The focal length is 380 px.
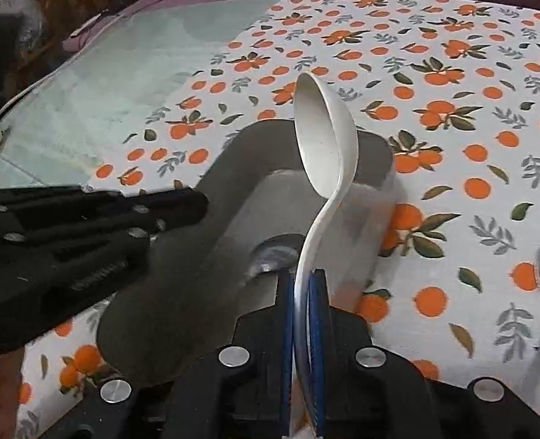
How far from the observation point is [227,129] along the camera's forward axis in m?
0.38

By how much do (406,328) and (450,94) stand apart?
9.58 inches

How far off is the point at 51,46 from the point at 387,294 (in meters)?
1.90

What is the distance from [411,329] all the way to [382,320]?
1.9 cm

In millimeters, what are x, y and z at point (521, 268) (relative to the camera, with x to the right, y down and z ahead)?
(162, 35, 206)

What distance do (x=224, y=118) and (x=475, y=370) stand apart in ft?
1.11

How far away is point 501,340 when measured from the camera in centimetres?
18.5

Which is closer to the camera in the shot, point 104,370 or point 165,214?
point 165,214

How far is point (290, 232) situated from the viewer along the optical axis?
0.28 meters

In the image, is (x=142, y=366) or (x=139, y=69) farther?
(x=139, y=69)

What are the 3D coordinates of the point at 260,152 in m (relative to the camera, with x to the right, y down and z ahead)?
(-0.008, -0.053, 0.295)

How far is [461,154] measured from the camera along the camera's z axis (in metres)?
0.28

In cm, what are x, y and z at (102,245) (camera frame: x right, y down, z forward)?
(-6.3, 1.0, 13.2)

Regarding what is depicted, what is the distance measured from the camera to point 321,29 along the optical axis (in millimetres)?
488

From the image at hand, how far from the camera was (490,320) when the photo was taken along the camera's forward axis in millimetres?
194

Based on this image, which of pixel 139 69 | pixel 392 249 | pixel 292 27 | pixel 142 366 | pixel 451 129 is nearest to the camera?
pixel 142 366

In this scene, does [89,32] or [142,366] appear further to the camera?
[89,32]

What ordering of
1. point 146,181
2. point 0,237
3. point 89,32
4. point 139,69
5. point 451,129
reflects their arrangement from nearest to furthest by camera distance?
point 0,237
point 451,129
point 146,181
point 139,69
point 89,32

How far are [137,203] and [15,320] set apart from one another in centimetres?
9.7

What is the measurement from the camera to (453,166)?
0.901 feet

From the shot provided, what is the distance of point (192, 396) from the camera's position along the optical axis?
6.8 centimetres

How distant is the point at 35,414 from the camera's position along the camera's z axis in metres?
0.23

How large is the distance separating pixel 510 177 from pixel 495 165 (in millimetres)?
17
